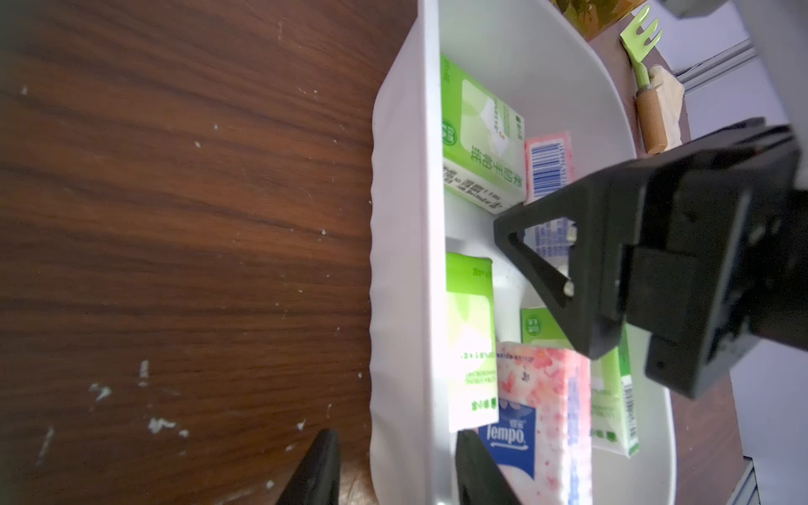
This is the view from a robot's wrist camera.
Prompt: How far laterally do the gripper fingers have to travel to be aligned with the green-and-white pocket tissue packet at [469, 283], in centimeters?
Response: Around 3.0 cm right.

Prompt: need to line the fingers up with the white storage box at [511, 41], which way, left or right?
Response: Easy: right.

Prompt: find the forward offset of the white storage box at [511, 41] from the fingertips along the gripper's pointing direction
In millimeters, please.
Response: 126 mm in the pointing direction.

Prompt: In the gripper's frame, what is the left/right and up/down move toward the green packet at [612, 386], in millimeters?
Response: To line the gripper up with the green packet at [612, 386] in its own frame, it should move 107 mm right and 26 mm down.

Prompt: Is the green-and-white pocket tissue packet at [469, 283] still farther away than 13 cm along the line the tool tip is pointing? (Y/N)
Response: N

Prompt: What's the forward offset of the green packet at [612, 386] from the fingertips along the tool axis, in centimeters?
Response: 4.3 cm in the pointing direction.

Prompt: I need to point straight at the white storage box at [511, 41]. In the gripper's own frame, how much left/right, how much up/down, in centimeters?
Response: To center the white storage box at [511, 41] on the tool axis, the gripper moves 5.7 cm right and 12.4 cm up.

